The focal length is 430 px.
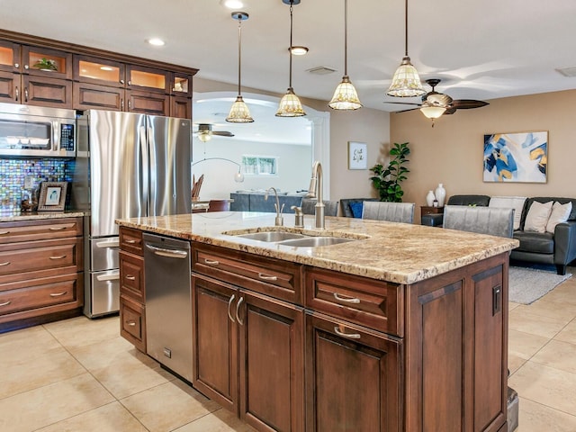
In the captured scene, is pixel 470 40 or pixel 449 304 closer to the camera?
pixel 449 304

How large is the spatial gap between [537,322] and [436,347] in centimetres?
273

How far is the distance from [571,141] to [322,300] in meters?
6.08

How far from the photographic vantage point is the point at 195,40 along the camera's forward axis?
153 inches

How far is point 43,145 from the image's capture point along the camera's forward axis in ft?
12.4

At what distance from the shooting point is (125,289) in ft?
10.1

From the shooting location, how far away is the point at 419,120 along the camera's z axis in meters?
7.68

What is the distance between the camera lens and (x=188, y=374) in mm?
2420

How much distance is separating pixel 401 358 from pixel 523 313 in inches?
123

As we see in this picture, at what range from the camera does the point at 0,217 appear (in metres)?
3.42

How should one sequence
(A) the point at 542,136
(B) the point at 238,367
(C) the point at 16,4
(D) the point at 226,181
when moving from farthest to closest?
(D) the point at 226,181, (A) the point at 542,136, (C) the point at 16,4, (B) the point at 238,367

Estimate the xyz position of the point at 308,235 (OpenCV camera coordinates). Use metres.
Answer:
(0.12, 0.11, 2.51)

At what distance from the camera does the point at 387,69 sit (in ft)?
16.1

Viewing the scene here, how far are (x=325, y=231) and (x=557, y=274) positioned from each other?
4.35m

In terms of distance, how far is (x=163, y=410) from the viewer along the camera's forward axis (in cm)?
231

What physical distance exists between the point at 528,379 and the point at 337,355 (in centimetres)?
175

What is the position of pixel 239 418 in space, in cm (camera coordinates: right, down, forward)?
(-23, 95, 203)

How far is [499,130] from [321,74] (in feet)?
11.1

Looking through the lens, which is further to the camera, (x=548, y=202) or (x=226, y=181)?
(x=226, y=181)

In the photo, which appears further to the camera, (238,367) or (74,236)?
(74,236)

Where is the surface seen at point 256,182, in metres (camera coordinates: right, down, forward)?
(-1.03, -1.11, 14.27)

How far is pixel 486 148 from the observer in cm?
690

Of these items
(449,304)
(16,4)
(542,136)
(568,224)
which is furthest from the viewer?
(542,136)
